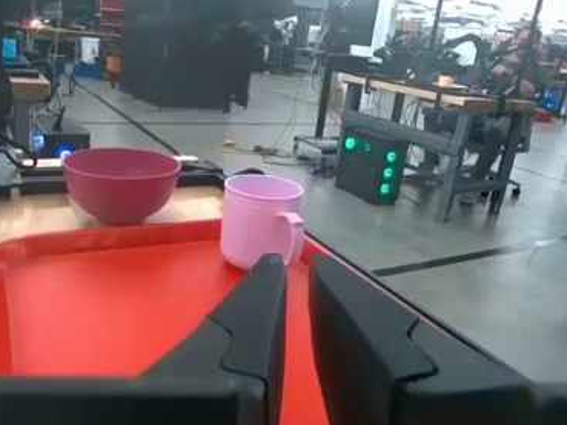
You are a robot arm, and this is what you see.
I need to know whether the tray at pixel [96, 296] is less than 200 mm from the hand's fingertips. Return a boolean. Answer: false
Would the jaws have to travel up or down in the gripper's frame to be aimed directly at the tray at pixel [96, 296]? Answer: down
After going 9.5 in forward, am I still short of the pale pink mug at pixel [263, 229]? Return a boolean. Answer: true
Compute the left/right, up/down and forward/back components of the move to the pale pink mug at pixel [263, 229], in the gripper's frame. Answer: right by 7 mm, down by 164 mm, forward by 387 mm
